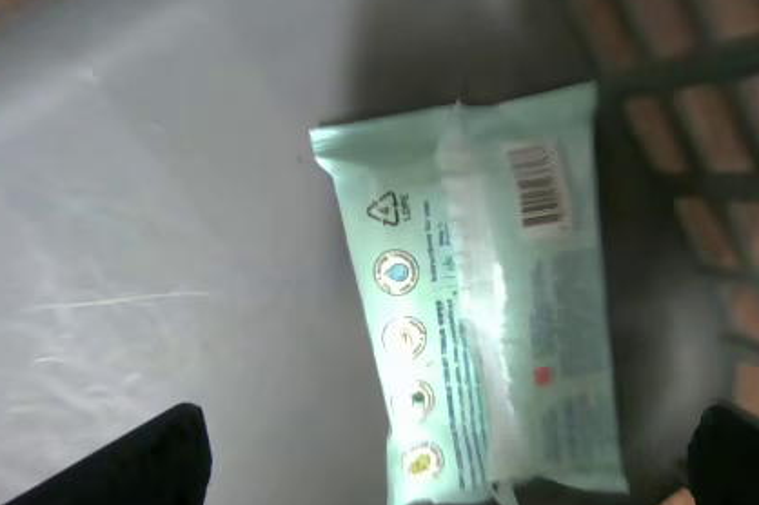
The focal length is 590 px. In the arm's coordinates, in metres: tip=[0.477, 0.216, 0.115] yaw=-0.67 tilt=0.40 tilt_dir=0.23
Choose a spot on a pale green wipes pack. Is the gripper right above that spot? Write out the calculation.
Pale green wipes pack: at (463, 180)
Where the gripper would land: (378, 316)
Offset right in the image ~ 0.025 m
Offset up in the image ~ 0.038 m
Image right, in the arm's axes = (cos(yaw), sin(yaw)) = (cos(-0.67), sin(-0.67)) = (0.784, -0.621)
Image up, in the arm's axes = (-sin(yaw), cos(yaw)) = (0.621, 0.784)
Move = offset right * image right + offset up * image up = 0.025 * (0.784, -0.621) + 0.038 * (0.621, 0.784) = (0.043, 0.014) m
Target = tip + move = (0.477, 0.216) + (0.043, 0.014) = (0.520, 0.230) m
Length of the move = sqrt(0.043**2 + 0.014**2) = 0.045 m
Lined up (within 0.02 m)? 0.045 >= 0.02, so no
